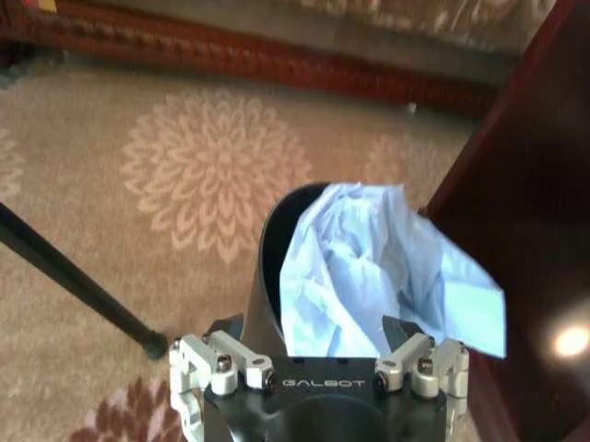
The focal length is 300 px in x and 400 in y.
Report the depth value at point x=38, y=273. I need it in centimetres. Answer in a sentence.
In camera coordinates, point x=38, y=273 has a depth of 49.8 cm.
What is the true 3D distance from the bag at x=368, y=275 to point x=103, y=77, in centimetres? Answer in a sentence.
Taking depth into account, the bag at x=368, y=275 and point x=103, y=77 are 81.2 cm apart.
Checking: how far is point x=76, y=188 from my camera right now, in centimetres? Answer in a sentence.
Seen from the camera, point x=76, y=188 lies at a depth of 59.7 cm.
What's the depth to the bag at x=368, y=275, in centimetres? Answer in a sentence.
The range from the camera to the bag at x=368, y=275 is 30.3 cm.
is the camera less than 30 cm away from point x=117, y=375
nope
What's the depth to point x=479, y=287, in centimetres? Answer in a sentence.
Relative to the camera, point x=479, y=287 sits at a depth of 32.5 cm.
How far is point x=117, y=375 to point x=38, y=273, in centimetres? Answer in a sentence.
The distance separating point x=117, y=375 and point x=38, y=273 is roughly 19.8 cm.
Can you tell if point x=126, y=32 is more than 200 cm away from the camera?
nope
